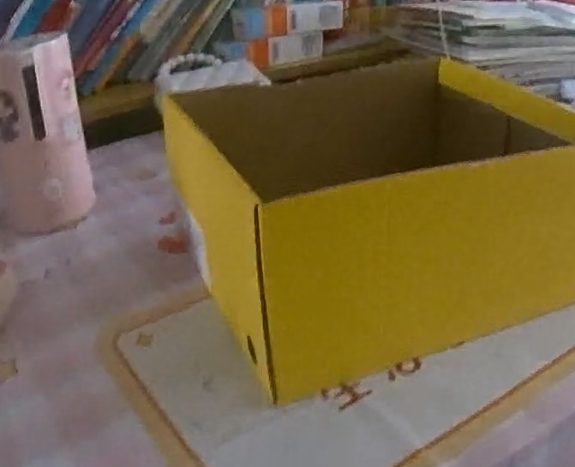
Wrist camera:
Prompt: What's the range from the camera to the open yellow cardboard box located at 428,223?
(a) 15.4 centimetres
(b) 32.0 centimetres
(c) 3.6 centimetres
(d) 7.4 centimetres
Response: b

Prompt: Compute the depth of the pink checked table located at 41,429 in camera coordinates.
(a) 17.4 centimetres
(b) 33.4 centimetres
Response: b

Prompt: Is the separation between the pink cylinder located at 34,141 and the camera under 20 centimetres?
(a) No
(b) Yes
Response: a

Prompt: In terms of depth, which comes first from the camera: the surface at 155,298 or the surface at 135,188?
(a) the surface at 155,298
(b) the surface at 135,188
Response: a

Prompt: How far would I have to move to get from the surface at 390,231 to the open yellow cardboard box located at 428,223 in a straight line?
(a) 23.2 centimetres
(b) 10.6 centimetres
(c) 2.2 centimetres
(d) 4.8 centimetres
Response: c

